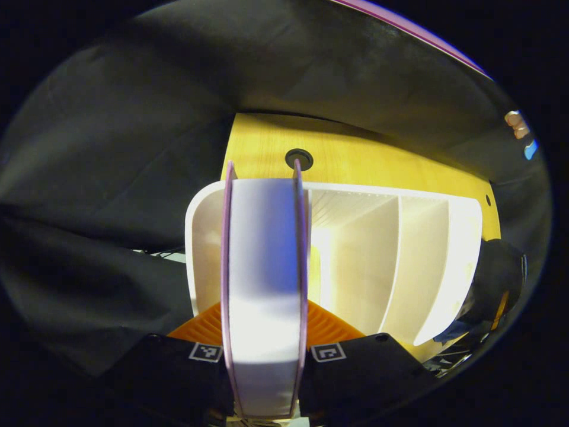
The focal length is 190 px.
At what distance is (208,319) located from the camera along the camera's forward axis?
92 millimetres

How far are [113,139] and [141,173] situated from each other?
0.113 meters

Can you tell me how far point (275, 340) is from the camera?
74mm

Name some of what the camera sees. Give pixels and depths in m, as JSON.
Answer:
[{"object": "pink-edged book", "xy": [265, 279], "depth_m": 0.085}, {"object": "white bookshelf", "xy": [408, 255], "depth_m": 0.219}]

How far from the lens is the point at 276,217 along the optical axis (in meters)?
0.094

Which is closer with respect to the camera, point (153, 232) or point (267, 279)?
point (267, 279)

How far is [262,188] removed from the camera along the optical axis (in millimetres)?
99

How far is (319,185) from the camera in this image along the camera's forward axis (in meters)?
0.138

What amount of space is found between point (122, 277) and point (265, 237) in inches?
17.52

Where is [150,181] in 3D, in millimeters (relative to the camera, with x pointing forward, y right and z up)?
(312, -271, 76)

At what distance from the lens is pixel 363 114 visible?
283 millimetres

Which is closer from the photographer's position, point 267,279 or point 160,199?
point 267,279

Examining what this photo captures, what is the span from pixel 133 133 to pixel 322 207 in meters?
0.305

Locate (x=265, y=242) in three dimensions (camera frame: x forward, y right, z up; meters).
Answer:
(0.090, -0.009, -0.016)

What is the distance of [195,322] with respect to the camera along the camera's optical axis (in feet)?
0.282

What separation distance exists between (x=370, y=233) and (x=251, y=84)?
0.950ft

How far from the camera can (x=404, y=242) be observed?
23.2cm

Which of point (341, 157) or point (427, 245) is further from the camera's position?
point (341, 157)
